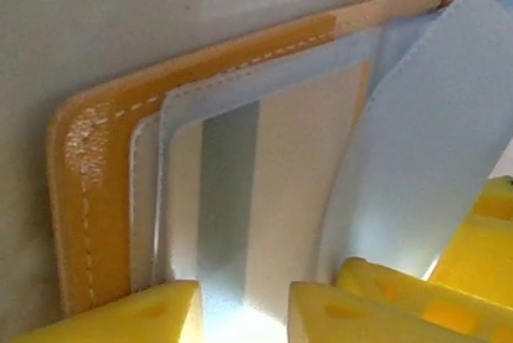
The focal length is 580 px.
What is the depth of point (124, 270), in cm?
8.2
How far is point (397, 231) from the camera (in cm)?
13.8
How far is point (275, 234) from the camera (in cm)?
10.9
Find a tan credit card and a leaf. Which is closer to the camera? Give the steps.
Tan credit card: pixel (285, 167), depth ≈ 10.4 cm
Leaf: pixel (440, 122), depth ≈ 13.4 cm
Comparison: 10.4 < 13.4
Answer: tan credit card
